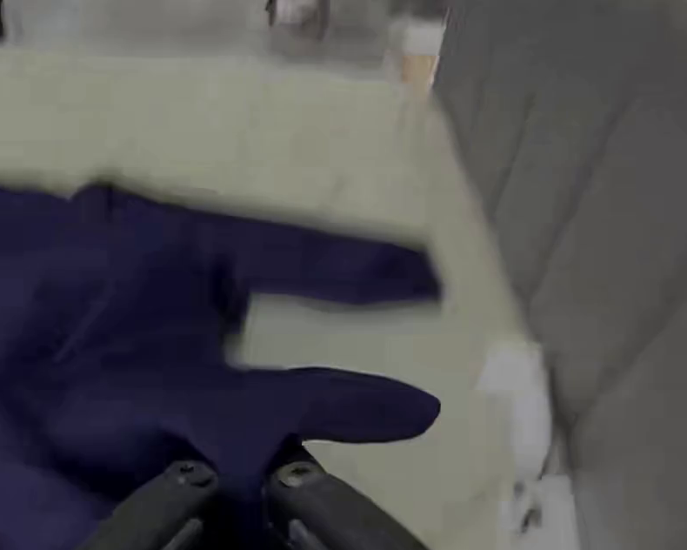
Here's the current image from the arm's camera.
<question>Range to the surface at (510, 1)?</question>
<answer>about 59.4 cm</answer>
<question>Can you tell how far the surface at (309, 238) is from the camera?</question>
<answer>about 53.2 cm</answer>
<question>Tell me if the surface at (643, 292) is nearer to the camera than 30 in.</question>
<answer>yes</answer>
